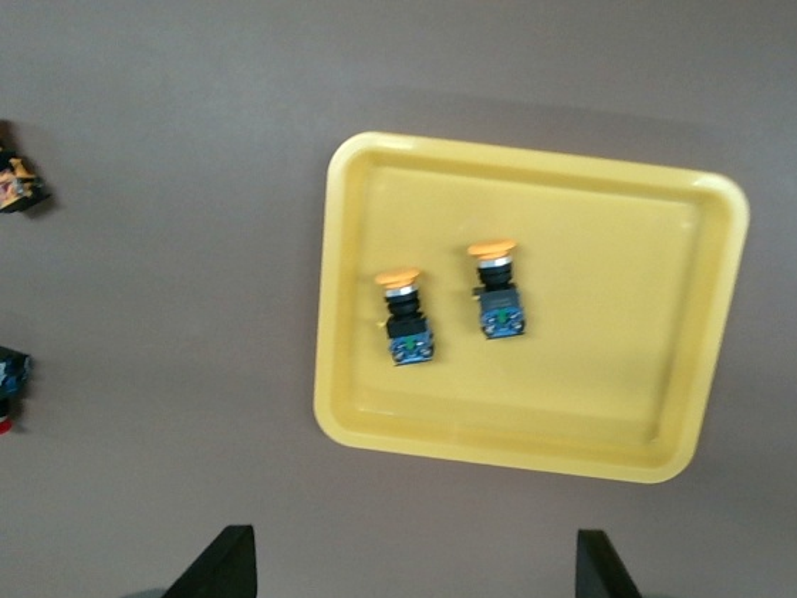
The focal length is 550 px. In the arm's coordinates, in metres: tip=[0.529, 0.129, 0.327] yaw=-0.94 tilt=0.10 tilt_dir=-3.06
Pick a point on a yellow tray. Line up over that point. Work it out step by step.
Yellow tray: at (627, 370)
Where the gripper would land: (462, 335)
Gap right in the image ≈ 0.147 m
Gap up in the image ≈ -0.032 m
Image right, in the arm's axes = (cos(yaw), sin(yaw)) = (cos(-0.94), sin(-0.94)) = (0.590, -0.808)
Image up, in the arm's axes = (-sin(yaw), cos(yaw)) = (0.808, 0.590)
Move = gap right × image right + gap up × image up = 0.147 × (0.590, -0.808) + (-0.032) × (0.808, 0.590) = (0.061, -0.138) m
Target = tip + move = (0.529, 0.129) + (0.061, -0.138) = (0.590, -0.009) m
Distance to move = √(0.061² + (-0.138)²) = 0.151 m
Already lined up (within 0.02 m)? 0.151 ≥ 0.02, so no
